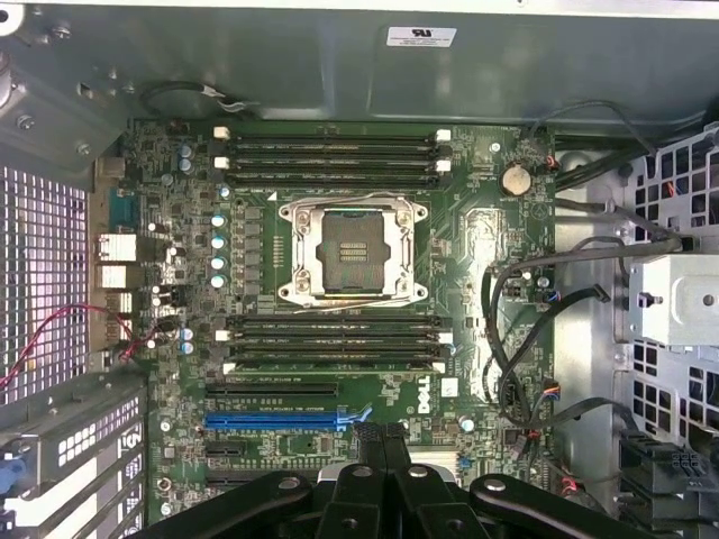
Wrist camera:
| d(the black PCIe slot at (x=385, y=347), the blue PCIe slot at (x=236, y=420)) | 114 mm |
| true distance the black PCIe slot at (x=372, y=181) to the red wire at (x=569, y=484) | 256 mm |
